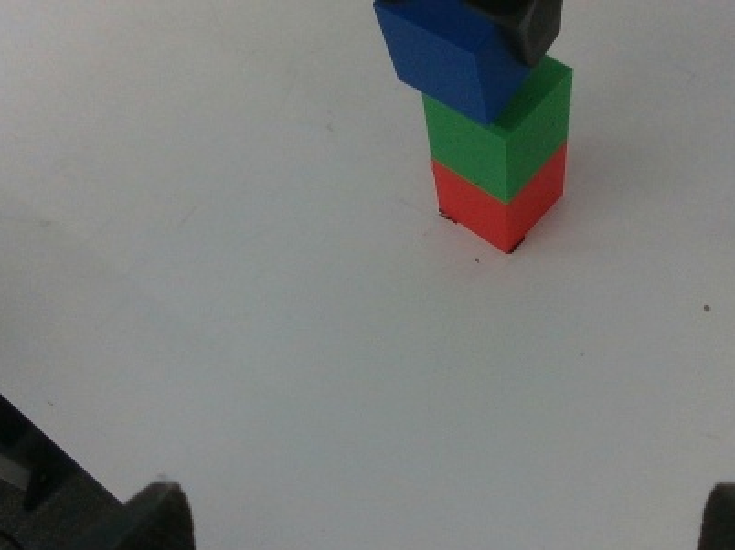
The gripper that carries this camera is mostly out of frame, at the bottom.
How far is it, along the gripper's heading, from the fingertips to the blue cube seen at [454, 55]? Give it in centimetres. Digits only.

24

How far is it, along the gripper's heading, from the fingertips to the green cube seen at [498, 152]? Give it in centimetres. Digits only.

29

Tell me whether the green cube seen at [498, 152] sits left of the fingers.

No

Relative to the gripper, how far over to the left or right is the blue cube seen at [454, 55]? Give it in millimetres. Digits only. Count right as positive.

14

